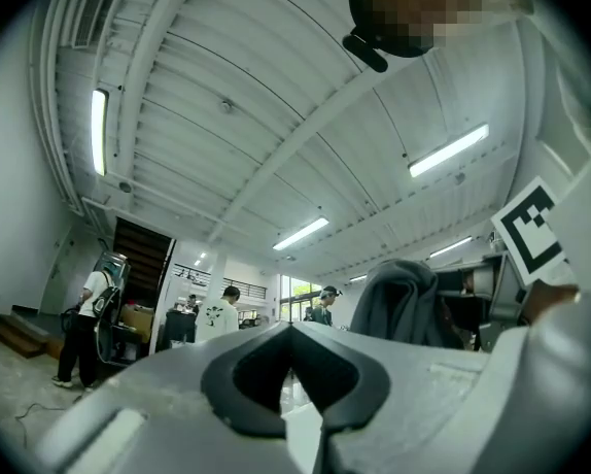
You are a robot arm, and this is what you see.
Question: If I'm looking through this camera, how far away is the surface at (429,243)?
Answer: 3.06 meters

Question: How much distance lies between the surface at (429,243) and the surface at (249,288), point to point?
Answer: 5.26 meters

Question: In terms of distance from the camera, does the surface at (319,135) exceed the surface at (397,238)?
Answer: no

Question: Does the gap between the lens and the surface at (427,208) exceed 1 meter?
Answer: yes

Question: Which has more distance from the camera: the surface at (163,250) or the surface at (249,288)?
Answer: the surface at (249,288)

